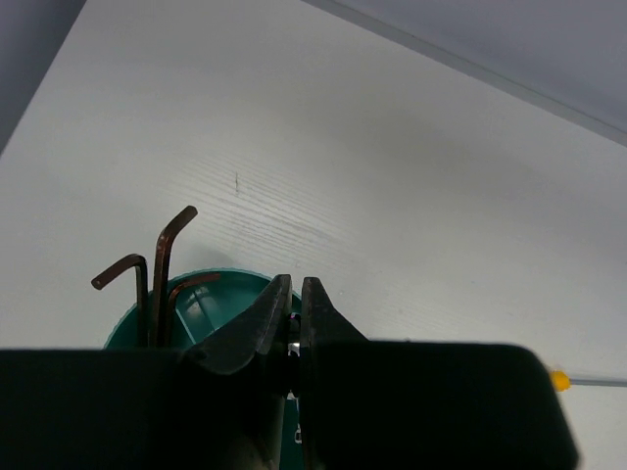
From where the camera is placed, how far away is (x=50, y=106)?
331mm

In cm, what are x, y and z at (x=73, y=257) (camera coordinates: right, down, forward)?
(-19.7, 1.3, 31.8)

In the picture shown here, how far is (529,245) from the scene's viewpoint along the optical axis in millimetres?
352

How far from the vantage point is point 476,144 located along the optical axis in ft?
1.18

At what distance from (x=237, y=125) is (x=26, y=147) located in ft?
0.59

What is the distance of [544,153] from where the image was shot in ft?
1.20

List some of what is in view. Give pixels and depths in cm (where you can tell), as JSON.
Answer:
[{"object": "tub", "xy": [211, 299], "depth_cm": 27.8}, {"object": "wrench seen end-on", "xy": [292, 349]}]

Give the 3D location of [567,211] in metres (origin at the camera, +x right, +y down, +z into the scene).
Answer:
(0.245, -0.029, 0.359)

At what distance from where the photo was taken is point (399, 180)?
13.72 inches

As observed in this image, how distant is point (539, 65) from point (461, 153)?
0.10 metres

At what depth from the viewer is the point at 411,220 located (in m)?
0.34

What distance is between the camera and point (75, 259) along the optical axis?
318 mm

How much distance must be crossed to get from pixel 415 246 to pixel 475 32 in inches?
7.83

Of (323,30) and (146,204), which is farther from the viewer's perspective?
(323,30)

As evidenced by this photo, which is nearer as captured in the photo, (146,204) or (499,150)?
(146,204)

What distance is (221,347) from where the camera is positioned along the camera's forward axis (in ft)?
0.26

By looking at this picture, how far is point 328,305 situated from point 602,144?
1.316 feet

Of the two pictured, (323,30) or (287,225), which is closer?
(287,225)
